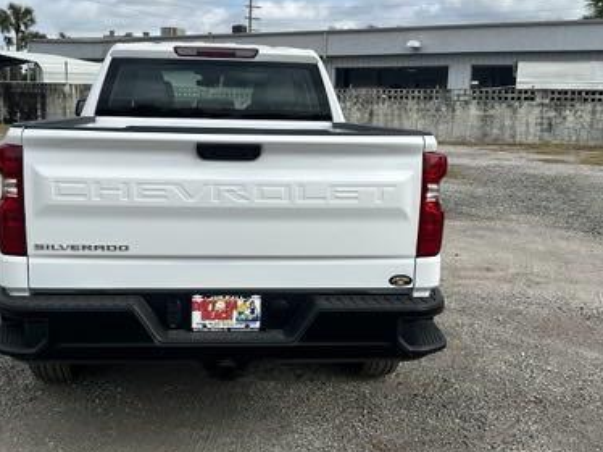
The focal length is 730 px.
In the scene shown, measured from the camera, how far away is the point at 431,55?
1494 inches

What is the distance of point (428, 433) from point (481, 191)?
9.23 m

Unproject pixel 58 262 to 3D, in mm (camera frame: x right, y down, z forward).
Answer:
(-1025, 153, 3006)

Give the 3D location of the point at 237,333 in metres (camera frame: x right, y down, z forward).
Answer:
(-0.28, 0.47, 3.17)

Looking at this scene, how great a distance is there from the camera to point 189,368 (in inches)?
170

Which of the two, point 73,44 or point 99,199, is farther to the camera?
point 73,44

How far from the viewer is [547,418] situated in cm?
397

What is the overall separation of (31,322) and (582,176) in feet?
45.7

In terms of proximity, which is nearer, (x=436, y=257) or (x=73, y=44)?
(x=436, y=257)

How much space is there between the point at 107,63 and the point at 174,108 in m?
0.57

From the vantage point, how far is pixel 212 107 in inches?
194

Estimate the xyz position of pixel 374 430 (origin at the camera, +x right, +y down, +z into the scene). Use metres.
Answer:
(0.37, 1.04, 3.75)

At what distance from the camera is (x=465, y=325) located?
5398mm

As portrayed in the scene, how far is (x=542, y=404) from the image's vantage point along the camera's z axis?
4143mm

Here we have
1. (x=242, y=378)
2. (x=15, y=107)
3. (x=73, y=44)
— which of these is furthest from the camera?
(x=73, y=44)

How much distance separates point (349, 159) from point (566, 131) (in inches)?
896

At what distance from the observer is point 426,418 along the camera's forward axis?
3.89 metres

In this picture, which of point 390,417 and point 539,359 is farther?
point 539,359

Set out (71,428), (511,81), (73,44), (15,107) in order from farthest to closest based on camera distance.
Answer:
1. (73,44)
2. (511,81)
3. (15,107)
4. (71,428)

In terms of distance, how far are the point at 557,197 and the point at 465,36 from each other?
2691cm

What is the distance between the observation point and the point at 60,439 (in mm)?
3474

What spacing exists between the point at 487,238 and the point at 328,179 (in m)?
5.82

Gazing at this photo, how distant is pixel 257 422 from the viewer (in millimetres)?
3774
